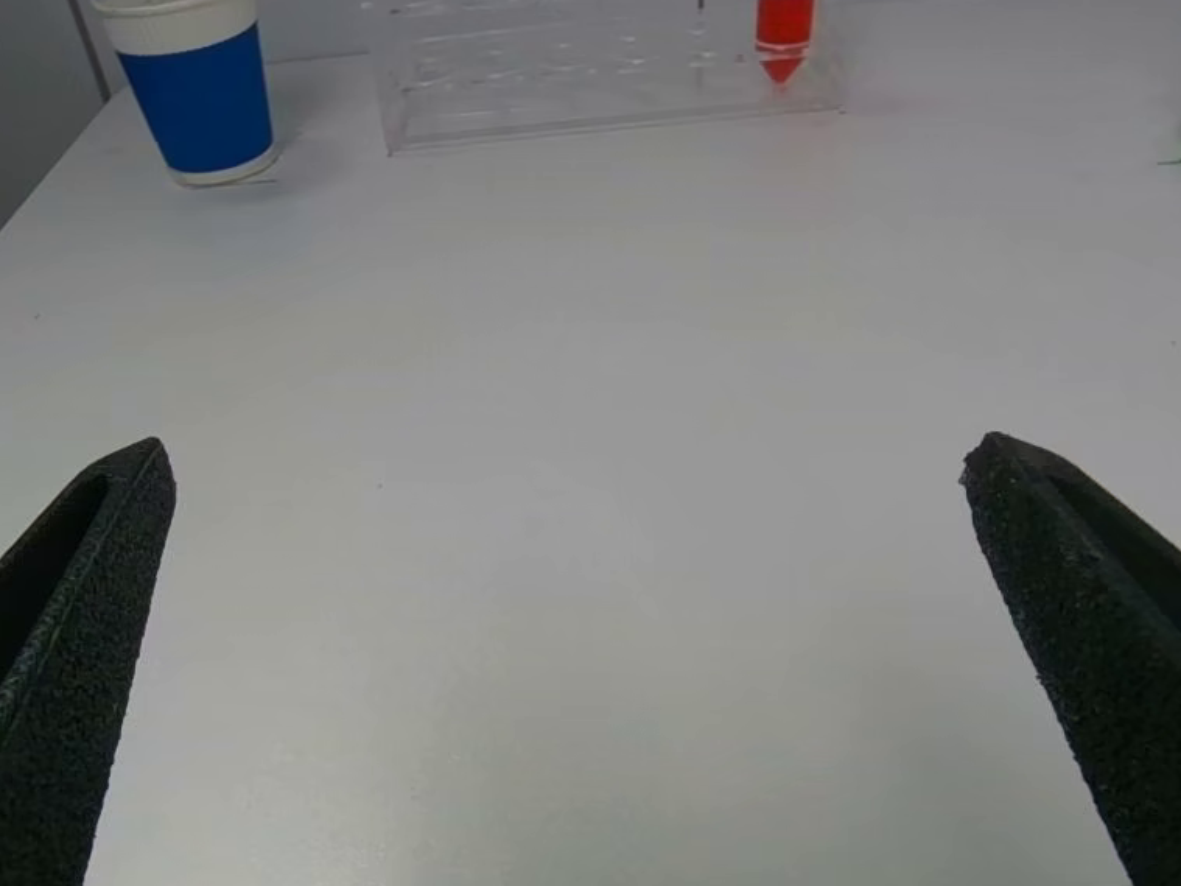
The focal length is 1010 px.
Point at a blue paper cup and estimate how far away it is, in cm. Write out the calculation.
Pixel: (175, 10)
Edge pixels: (131, 83), (262, 65)
Span in pixels = √((262 − 131)² + (83 − 65)²) = 132 px
True span ≈ 6.4 cm
Distance = focal length × true span / span in pixels = 1010 × 6.4 / 132 = 49.0 cm
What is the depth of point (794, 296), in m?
0.378
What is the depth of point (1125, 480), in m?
0.290
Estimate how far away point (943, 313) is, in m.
0.360
